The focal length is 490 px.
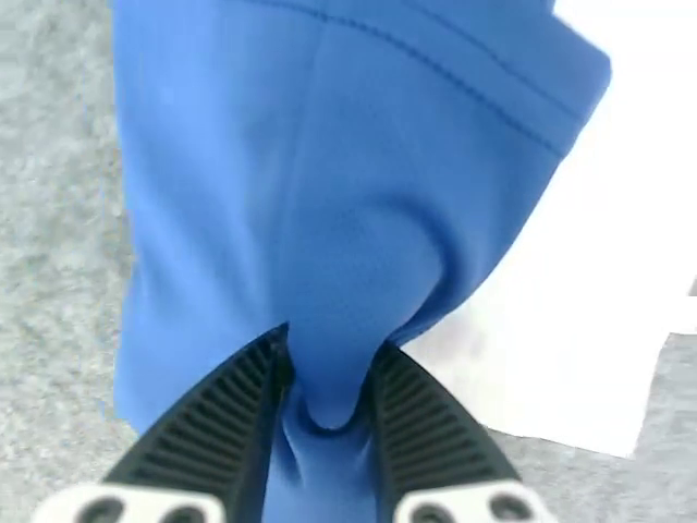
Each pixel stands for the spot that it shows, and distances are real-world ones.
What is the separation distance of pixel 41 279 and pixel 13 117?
0.065m

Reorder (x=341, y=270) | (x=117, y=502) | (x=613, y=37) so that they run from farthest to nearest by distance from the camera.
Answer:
1. (x=613, y=37)
2. (x=341, y=270)
3. (x=117, y=502)

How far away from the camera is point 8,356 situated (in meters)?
0.215

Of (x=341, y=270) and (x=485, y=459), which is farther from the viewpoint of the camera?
(x=341, y=270)

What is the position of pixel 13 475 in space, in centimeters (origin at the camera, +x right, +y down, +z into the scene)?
(-16.9, 10.5, 23.9)

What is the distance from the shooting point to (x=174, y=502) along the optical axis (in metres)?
0.072

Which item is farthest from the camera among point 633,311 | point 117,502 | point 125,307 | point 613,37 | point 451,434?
point 125,307

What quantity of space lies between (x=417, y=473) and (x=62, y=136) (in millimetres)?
175

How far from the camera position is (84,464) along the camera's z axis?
235 mm

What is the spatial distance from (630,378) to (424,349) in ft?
0.246

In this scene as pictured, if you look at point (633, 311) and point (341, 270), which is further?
point (633, 311)

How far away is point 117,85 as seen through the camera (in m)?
0.168

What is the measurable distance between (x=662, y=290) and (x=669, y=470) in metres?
0.109

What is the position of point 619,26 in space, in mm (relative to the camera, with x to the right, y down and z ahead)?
(80, -73, 152)

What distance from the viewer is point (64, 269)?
20.1cm

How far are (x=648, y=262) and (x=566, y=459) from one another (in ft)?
0.350

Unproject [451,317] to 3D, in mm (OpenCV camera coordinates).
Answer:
(33, 20, 178)

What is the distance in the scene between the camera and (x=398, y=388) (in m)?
0.106

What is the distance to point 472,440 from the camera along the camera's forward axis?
91 millimetres

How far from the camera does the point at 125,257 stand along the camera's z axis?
0.198 m

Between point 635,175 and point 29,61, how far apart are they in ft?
0.694

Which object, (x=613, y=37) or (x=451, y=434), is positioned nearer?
(x=451, y=434)

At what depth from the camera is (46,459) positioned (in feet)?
0.769
